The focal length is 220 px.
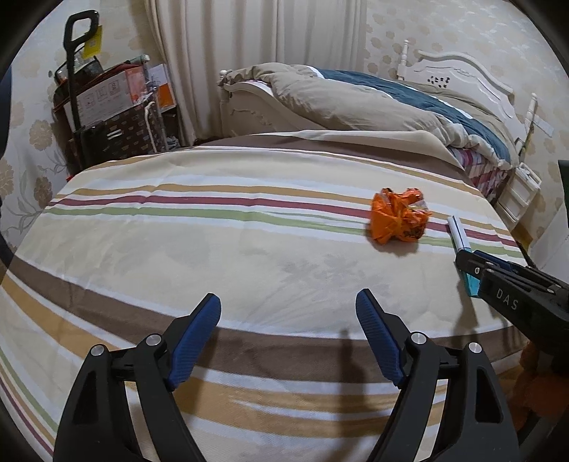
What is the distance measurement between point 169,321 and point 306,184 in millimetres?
181

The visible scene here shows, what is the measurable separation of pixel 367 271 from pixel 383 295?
0.074 feet

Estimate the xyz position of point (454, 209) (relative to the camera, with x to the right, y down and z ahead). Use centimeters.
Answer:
(21.3, -3.8, 21.3)

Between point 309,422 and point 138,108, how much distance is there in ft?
3.37

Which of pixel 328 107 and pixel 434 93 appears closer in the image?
pixel 328 107

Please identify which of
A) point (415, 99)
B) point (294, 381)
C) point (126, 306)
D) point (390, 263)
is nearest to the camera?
point (294, 381)

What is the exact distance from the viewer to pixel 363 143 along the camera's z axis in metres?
0.28

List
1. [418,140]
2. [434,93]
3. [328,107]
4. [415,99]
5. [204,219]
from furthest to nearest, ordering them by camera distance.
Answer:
[434,93]
[415,99]
[328,107]
[418,140]
[204,219]

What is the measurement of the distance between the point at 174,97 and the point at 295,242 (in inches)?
66.77

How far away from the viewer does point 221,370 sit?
0.10m

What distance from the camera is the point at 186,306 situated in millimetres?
130

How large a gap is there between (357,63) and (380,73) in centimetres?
36.0

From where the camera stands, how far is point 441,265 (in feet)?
0.52

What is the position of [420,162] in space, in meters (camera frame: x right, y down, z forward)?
(0.207, -0.116, 0.273)

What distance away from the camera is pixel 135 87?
25.00 inches

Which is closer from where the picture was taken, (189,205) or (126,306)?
(126,306)

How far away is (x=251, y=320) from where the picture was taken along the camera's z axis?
0.13 meters

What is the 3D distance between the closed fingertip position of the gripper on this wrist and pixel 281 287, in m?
0.01

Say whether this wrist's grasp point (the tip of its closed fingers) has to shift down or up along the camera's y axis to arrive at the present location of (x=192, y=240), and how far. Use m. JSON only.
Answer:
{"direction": "up", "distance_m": 0.034}

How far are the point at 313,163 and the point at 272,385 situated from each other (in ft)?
0.77

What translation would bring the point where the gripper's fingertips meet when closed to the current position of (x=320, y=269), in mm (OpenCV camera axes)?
(26, -13, 24)

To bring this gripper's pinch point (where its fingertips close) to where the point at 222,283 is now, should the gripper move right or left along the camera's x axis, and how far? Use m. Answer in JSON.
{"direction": "left", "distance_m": 0.043}

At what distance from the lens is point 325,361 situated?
0.363ft

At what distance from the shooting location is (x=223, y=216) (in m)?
0.19

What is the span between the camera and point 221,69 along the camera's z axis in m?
1.25

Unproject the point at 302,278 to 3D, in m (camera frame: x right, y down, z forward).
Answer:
(0.011, 0.027, 0.149)

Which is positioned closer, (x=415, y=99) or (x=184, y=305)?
(x=184, y=305)
